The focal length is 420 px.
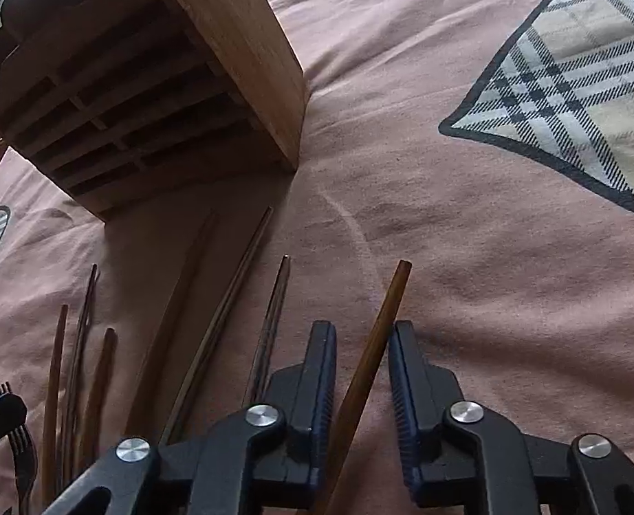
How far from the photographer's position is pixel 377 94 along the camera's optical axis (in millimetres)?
186

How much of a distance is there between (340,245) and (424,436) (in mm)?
88

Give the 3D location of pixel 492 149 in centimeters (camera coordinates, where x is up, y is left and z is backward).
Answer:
(3.9, -6.4, -14.2)

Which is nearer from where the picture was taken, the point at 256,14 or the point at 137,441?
the point at 137,441

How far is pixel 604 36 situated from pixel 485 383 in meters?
0.161

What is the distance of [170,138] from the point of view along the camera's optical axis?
6.84 inches

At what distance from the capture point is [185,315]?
16.8 centimetres

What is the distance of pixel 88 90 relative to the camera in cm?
15.0

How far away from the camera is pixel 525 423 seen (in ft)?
0.314

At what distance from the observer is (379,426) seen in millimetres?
114

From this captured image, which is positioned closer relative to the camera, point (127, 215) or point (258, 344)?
point (258, 344)

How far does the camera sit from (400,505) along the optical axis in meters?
0.099

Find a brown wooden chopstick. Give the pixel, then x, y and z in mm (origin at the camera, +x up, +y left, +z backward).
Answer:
(373, 359), at (-29, -16, -119)

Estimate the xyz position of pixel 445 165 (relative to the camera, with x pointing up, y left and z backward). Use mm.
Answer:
(34, -47, -149)

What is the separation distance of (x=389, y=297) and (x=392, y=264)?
0.052 feet

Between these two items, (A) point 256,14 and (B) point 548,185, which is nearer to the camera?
(B) point 548,185

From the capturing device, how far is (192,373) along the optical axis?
0.492 feet

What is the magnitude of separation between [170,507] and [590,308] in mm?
115
